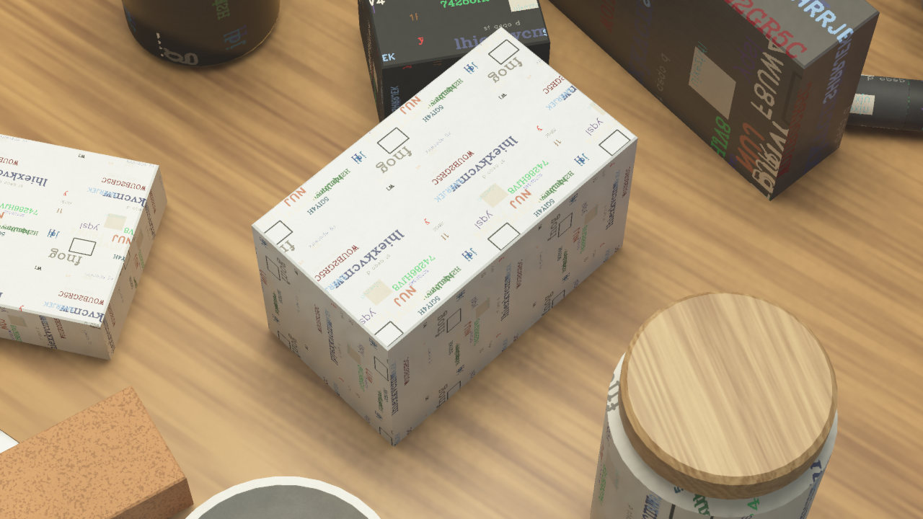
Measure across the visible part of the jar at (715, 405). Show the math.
Actual span ≈ 7.3 cm
Edge pixels: (606, 405), (836, 405)
Span in pixels = 836 − 606 = 230 px
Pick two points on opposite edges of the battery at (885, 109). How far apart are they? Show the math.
Actual span ≈ 2.1 cm
Edge pixels: (884, 128), (889, 77)
Span in pixels = √((889 − 884)² + (128 − 77)²) = 51 px
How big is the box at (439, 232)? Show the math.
Actual span ≈ 14.8 cm
Edge pixels: (298, 357), (591, 100)
Span in pixels = √((591 − 298)² + (357 − 100)²) = 390 px
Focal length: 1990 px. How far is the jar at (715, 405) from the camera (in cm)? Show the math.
Depth = focal length × actual span ÷ span in pixels = 1990 × 7.3 ÷ 230 = 63.2 cm
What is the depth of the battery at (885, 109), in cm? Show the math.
Depth = focal length × actual span ÷ span in pixels = 1990 × 2.1 ÷ 51 = 81.9 cm
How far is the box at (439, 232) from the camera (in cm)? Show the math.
Depth = focal length × actual span ÷ span in pixels = 1990 × 14.8 ÷ 390 = 75.5 cm
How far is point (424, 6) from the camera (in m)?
0.777
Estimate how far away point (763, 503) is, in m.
0.623
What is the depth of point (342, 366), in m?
0.732
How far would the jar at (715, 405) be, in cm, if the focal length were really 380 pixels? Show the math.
Depth = focal length × actual span ÷ span in pixels = 380 × 7.3 ÷ 230 = 12.1 cm
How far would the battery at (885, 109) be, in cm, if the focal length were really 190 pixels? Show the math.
Depth = focal length × actual span ÷ span in pixels = 190 × 2.1 ÷ 51 = 7.8 cm
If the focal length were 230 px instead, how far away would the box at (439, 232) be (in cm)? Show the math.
Depth = focal length × actual span ÷ span in pixels = 230 × 14.8 ÷ 390 = 8.7 cm
